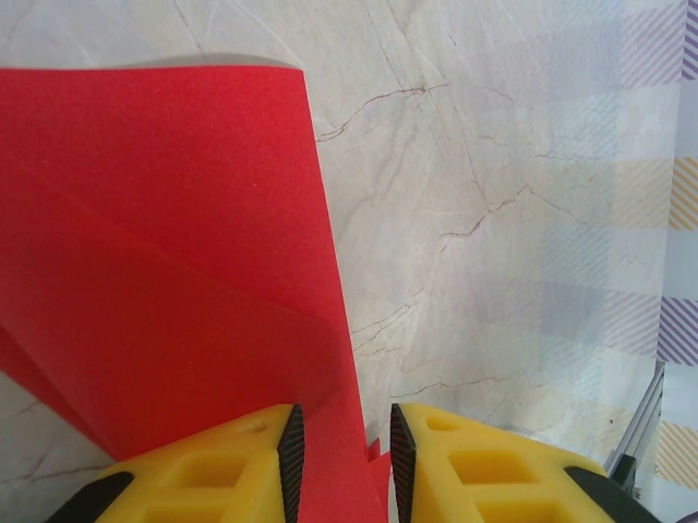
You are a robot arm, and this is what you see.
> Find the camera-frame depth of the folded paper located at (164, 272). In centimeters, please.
Depth: 7.3 cm.
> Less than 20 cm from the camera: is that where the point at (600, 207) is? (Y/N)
N.
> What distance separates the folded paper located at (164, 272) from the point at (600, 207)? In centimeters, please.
Looks like 27.8 cm.
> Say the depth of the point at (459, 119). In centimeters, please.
13.8 cm, roughly.
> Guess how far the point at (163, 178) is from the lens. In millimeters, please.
Close to 71 mm.
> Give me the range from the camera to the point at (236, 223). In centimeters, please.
Roughly 8.1 cm from the viewpoint.
